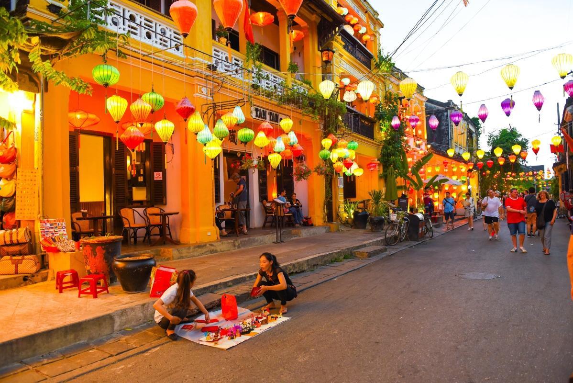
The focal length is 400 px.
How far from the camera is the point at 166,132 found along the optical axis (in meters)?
8.63

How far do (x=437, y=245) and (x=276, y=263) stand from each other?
9161 mm

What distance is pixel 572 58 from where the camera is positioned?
962 cm

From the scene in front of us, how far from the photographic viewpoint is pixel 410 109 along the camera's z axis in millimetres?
27062

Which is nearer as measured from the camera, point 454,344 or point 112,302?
point 454,344

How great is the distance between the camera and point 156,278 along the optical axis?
622cm

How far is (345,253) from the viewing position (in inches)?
455

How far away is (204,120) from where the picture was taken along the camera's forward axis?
1101 centimetres

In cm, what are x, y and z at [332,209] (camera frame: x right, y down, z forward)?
(203, 79, 1764)

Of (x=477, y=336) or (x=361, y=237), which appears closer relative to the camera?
(x=477, y=336)

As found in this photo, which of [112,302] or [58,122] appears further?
[58,122]

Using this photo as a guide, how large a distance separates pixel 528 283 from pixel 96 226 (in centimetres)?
904

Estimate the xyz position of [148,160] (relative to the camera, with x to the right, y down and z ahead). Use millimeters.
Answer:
(-3941, -878, 11438)

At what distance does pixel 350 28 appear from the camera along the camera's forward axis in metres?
20.5

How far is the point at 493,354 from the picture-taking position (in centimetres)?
417

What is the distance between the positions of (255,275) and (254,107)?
21.6ft

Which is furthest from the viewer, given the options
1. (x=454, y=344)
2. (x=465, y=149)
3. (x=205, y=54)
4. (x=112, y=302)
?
(x=465, y=149)

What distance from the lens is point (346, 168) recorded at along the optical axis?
1627 cm

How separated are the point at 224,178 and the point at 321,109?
183 inches

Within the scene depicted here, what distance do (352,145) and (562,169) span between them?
30711mm

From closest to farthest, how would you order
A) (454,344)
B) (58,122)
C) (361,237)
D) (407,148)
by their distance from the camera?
(454,344), (58,122), (361,237), (407,148)

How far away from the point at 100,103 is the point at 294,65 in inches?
289

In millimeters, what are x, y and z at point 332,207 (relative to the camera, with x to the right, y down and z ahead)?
(2000, 681, 17594)
